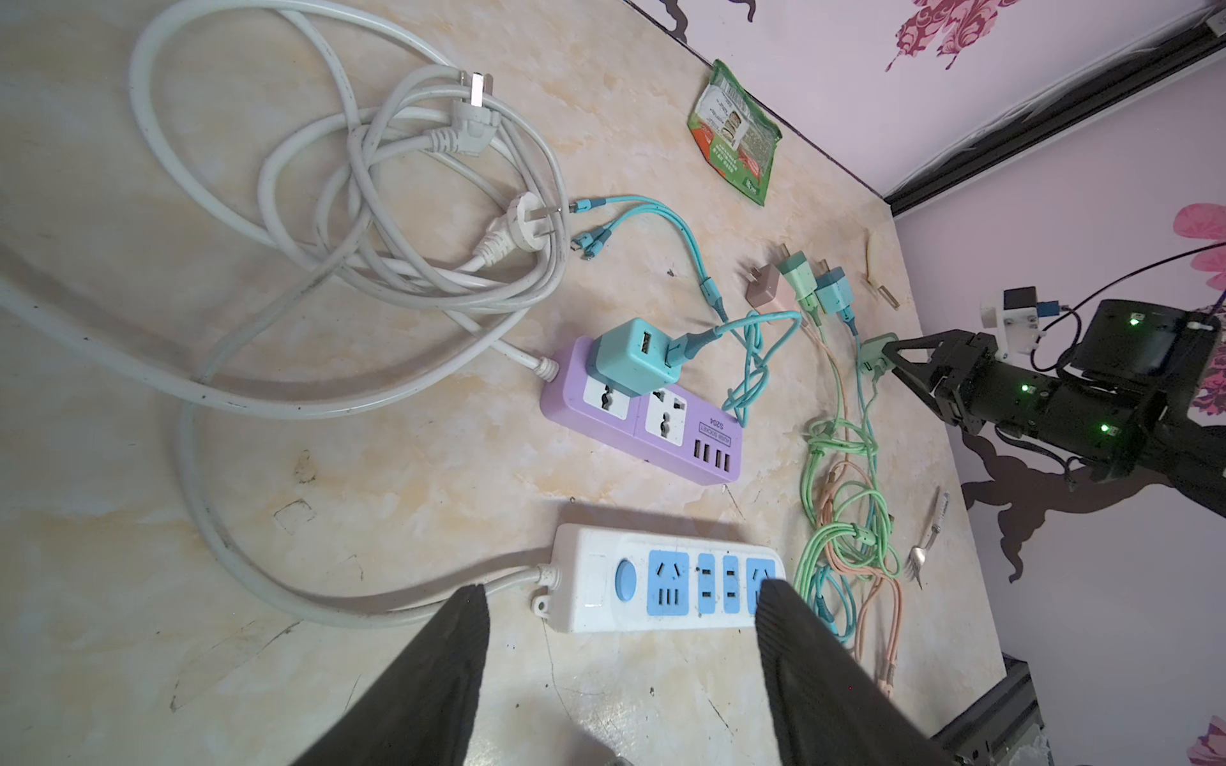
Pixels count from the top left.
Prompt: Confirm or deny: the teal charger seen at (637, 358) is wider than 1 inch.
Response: yep

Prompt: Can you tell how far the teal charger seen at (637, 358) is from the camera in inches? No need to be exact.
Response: about 9 inches

